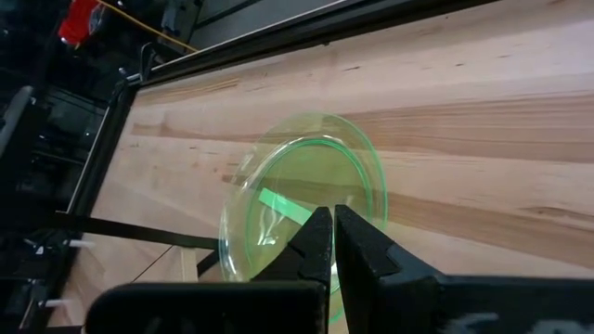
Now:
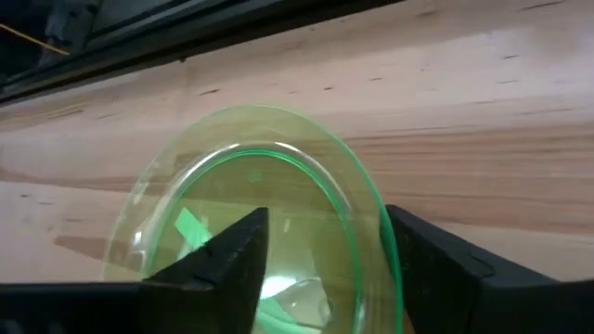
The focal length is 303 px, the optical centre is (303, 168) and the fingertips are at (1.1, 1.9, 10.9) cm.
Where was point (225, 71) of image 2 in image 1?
[366, 53]
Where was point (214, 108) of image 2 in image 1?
[355, 82]
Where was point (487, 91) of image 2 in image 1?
out of view
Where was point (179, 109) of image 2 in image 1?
[324, 83]
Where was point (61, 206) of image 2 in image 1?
[225, 155]
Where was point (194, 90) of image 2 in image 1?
[338, 67]
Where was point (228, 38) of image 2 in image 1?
[368, 28]
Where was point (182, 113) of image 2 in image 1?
[326, 86]
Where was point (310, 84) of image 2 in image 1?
[442, 62]
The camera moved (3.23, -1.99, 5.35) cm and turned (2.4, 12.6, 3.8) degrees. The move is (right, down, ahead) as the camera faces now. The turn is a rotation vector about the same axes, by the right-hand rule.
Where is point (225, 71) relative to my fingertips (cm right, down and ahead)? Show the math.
Match in image 1: (366, 53)
Lens distortion: small
Corrected for the turn = (366, 53) rotated by (-2.4, -12.6, -3.8) degrees = (291, 68)
Shift in x = 291 - 225 = 66 px
Pixels from centre = 291 - 303 = -12 px
Depth = (focal length * move right - pixels from centre * move ahead) / shift = (303 * 3.23 - (-12) * 5.35) / 66 = (978.69 - (-64.2)) / 66 = 1042.89 / 66 = 15.8 cm
Right of the camera = (x - centre x) * depth / focal length = (225 - 303) * 15.8 / 303 = -4.1 cm
Down from the camera = (y - centre y) * depth / focal length = (71 - 168) * 15.8 / 303 = -5.1 cm
From the fingertips = (right, down, depth) - fingertips = (-4.1, -5.1, 15.8) - (1.1, 1.9, 10.9) = (-5.2, -7.0, 4.9) cm
Between the fingers? no
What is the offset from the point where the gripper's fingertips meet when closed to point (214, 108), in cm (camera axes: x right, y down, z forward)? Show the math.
Match in image 1: (355, 82)
Lens distortion: small
Corrected for the turn = (355, 82) rotated by (-2.4, -12.6, -3.8) degrees = (282, 95)
Shift in x = 282 - 214 = 68 px
Pixels from centre = 282 - 303 = -21 px
Depth = (focal length * move right - pixels from centre * move ahead) / shift = (303 * 3.23 - (-21) * 5.35) / 68 = (978.69 - (-112.35)) / 68 = 1091.04 / 68 = 16.0 cm
Right of the camera = (x - centre x) * depth / focal length = (214 - 303) * 16.0 / 303 = -4.7 cm
Down from the camera = (y - centre y) * depth / focal length = (108 - 168) * 16.0 / 303 = -3.2 cm
From the fingertips = (right, down, depth) - fingertips = (-4.7, -3.2, 16.0) - (1.1, 1.9, 10.9) = (-5.8, -5.1, 5.1) cm
Between the fingers? no
